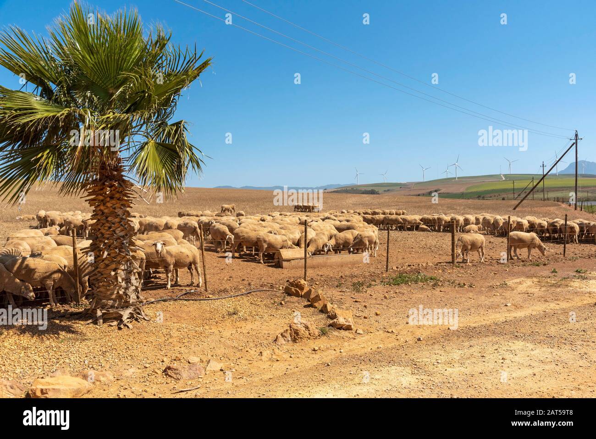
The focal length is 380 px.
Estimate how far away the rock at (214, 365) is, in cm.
685.5
